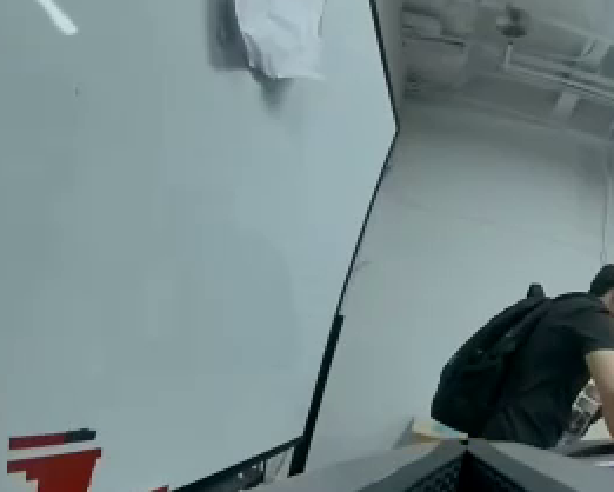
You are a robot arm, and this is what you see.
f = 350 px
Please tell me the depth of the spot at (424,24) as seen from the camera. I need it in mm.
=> 2015 mm
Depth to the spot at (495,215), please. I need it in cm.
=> 223.0 cm
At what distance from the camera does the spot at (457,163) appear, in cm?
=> 242.5 cm
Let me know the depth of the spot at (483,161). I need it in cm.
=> 237.0 cm
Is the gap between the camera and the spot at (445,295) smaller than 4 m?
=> yes
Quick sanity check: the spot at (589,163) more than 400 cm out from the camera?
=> no
